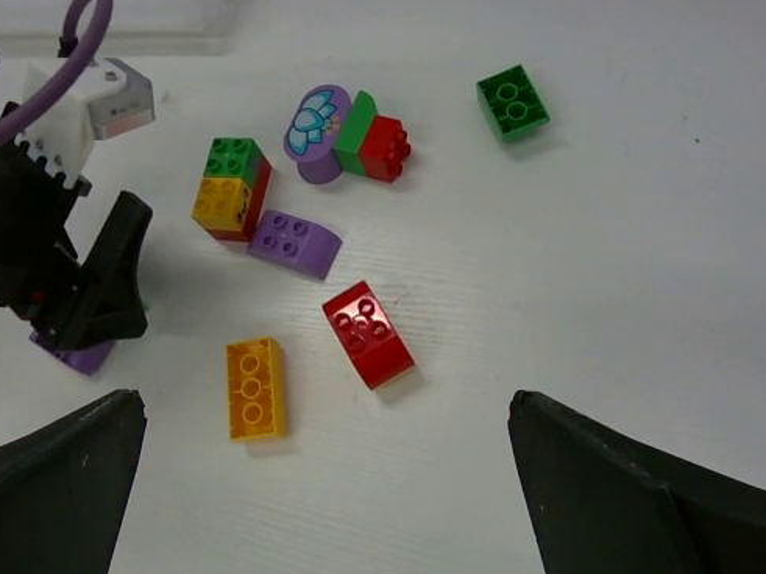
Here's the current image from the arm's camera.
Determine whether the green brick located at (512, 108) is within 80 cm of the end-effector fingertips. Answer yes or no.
yes
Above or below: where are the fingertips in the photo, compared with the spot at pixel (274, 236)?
In the photo, the fingertips are below the spot at pixel (274, 236).
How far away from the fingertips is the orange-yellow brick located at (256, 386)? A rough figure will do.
From the end effector fingertips to the orange-yellow brick located at (256, 386) it is 25 cm.
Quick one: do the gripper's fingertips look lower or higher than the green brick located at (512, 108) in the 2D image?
In the 2D image, the gripper's fingertips appear lower than the green brick located at (512, 108).
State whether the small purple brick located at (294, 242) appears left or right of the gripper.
To line up with the small purple brick located at (294, 242), the gripper must shift left.
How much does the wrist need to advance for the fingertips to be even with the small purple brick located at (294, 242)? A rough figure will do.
To be level with the small purple brick located at (294, 242), the gripper must still advance 22 cm.
